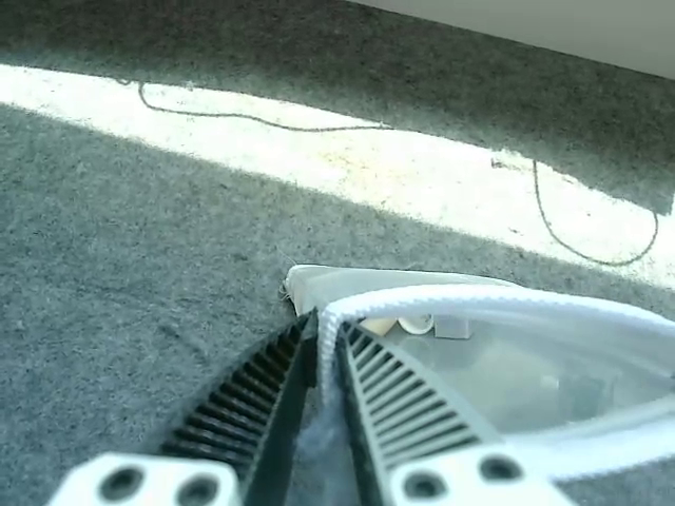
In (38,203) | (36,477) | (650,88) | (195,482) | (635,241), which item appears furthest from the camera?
(650,88)

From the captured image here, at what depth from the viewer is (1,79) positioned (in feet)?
1.147

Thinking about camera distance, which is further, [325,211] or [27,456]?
[325,211]

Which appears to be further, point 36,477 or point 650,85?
point 650,85

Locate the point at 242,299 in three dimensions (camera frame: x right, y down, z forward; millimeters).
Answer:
(-61, 31, 306)

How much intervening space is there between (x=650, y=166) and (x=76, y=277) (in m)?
0.433

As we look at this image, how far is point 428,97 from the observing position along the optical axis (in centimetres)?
38.8

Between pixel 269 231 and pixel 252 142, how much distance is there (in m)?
0.073

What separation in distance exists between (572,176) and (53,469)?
1.304ft

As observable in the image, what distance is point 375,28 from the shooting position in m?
0.410

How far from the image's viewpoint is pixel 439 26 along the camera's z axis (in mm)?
418

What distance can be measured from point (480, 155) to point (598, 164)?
3.80 inches

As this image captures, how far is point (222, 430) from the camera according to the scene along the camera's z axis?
0.088 m

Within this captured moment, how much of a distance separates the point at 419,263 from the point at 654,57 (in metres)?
0.290

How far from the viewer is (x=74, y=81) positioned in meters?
0.356

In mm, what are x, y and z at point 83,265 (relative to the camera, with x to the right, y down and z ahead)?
(-160, 9, 304)

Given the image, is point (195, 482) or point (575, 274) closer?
point (195, 482)

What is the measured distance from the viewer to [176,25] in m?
0.386

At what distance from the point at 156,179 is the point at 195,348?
0.123 metres

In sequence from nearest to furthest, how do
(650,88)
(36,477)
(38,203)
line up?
(36,477), (38,203), (650,88)

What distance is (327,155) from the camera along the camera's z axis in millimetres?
356

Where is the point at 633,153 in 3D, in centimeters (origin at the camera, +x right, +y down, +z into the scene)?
(24.1, -8.0, 38.8)

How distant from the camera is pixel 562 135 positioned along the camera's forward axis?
388mm
